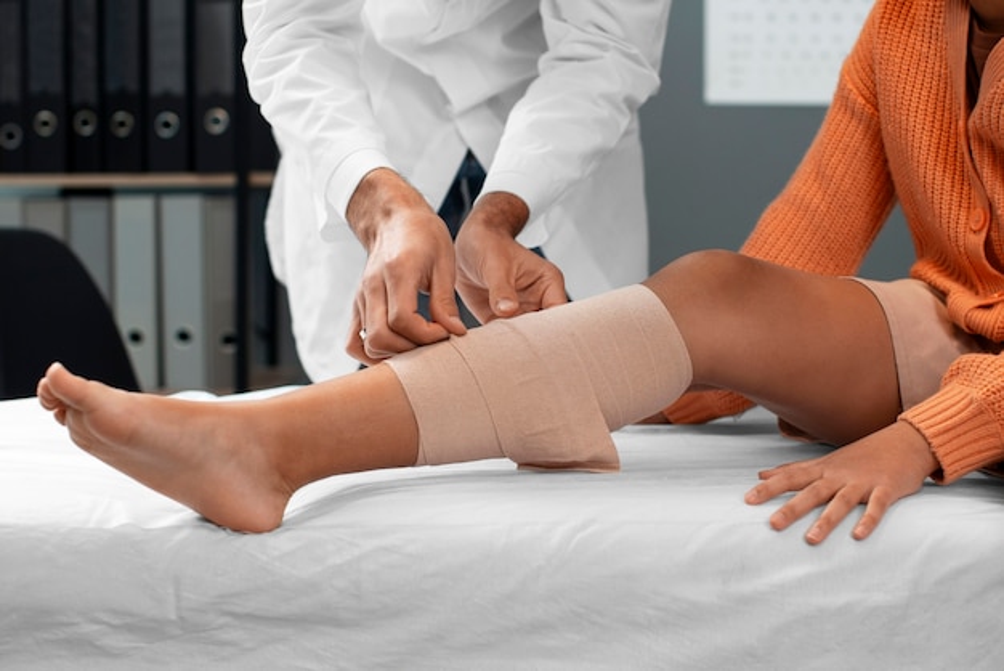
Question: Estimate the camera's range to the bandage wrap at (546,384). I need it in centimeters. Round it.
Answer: 164

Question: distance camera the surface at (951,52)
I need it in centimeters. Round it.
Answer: 192

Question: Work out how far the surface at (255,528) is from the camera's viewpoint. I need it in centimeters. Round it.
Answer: 155

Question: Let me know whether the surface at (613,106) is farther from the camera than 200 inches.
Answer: No.

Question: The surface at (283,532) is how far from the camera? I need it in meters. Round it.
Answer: 1.55

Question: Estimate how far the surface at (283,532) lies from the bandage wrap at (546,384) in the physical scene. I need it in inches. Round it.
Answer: 9

